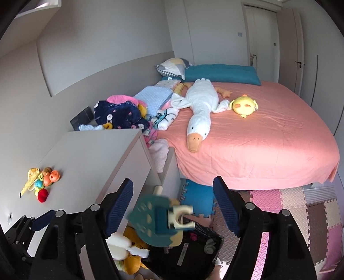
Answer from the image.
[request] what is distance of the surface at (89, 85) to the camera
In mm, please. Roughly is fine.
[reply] About 702 mm.
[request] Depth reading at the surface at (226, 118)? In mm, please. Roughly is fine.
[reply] About 906 mm from the camera.
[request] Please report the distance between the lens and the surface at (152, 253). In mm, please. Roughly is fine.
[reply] Its depth is about 525 mm.
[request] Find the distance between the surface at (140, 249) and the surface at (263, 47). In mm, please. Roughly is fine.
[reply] Somewhere around 4501 mm.
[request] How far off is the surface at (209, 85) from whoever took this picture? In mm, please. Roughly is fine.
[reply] 1083 mm from the camera.
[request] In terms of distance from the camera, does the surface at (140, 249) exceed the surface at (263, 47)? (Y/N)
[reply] N
